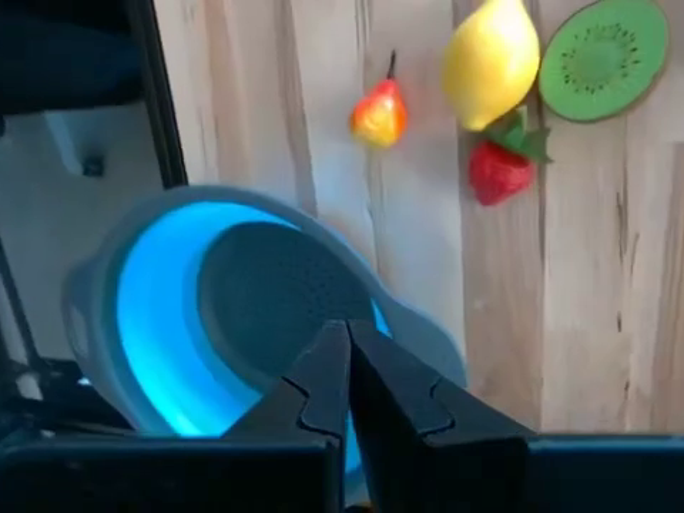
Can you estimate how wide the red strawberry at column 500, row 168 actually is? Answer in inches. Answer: 1 inch
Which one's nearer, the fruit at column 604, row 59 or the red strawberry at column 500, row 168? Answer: the fruit
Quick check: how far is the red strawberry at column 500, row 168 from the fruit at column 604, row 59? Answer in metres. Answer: 0.06 metres
